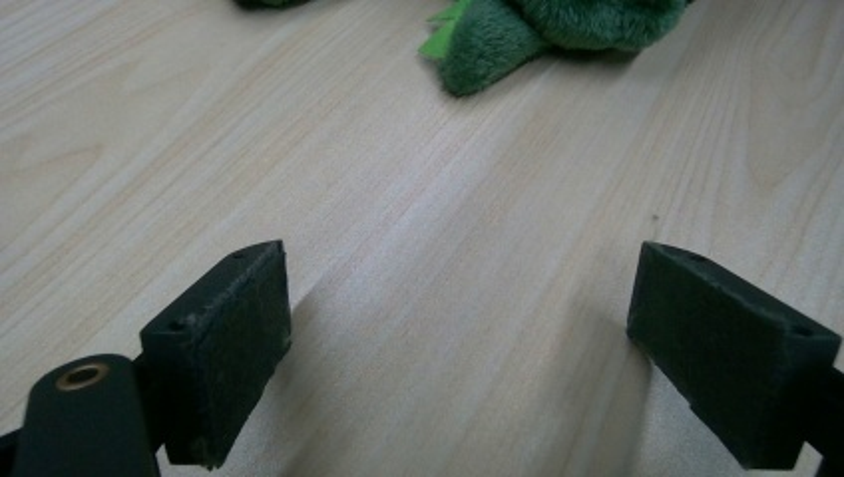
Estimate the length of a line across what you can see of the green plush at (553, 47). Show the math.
Physical size ≈ 7.0 cm
Edge pixels: (421, 47), (641, 47)
Size in pixels = 641 - 421 = 220 px
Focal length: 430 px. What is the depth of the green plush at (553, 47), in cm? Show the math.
Distance from the camera = focal length * physical size / size in pixels = 430 * 7.0 / 220 = 13.7 cm
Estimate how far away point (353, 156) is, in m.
0.128
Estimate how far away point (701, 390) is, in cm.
7.4
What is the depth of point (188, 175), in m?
0.125
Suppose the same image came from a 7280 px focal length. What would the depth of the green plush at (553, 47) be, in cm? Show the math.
Distance from the camera = focal length * physical size / size in pixels = 7280 * 7.0 / 220 = 231.6 cm
